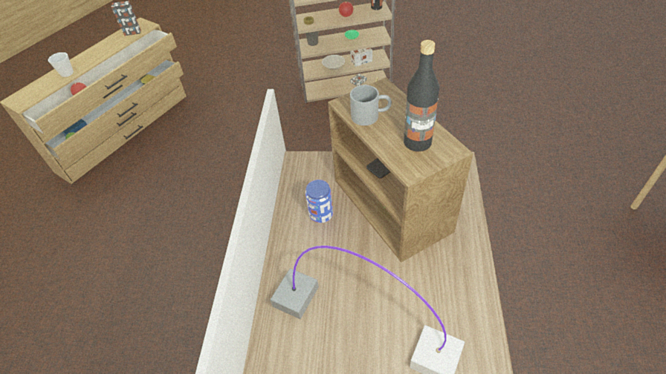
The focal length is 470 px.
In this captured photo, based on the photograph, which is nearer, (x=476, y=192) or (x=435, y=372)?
(x=435, y=372)

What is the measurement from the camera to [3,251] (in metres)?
2.330

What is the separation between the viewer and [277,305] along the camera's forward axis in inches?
52.58

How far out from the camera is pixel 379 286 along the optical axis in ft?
4.552

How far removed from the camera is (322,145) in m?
2.674

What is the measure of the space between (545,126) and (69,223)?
2.641 meters

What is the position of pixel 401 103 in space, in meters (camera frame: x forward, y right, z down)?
(1.370, 0.199, -0.245)

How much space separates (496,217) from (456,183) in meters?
1.104

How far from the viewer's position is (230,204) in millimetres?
2434

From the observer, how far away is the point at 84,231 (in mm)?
2377

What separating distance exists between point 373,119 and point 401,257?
0.430m

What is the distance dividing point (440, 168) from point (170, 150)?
196.6 centimetres

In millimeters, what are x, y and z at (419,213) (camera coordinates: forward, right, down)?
(1286, 238, 73)

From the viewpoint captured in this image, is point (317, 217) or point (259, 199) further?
point (317, 217)

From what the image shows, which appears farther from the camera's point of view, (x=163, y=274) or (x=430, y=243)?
(x=163, y=274)

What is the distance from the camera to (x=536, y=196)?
7.695 feet

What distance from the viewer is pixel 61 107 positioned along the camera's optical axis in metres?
2.255

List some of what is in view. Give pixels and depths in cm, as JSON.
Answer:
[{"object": "mug", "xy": [368, 109], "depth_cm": 127.5}, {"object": "jar", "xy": [319, 201], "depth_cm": 146.2}, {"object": "bottle", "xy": [421, 102], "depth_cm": 111.4}]
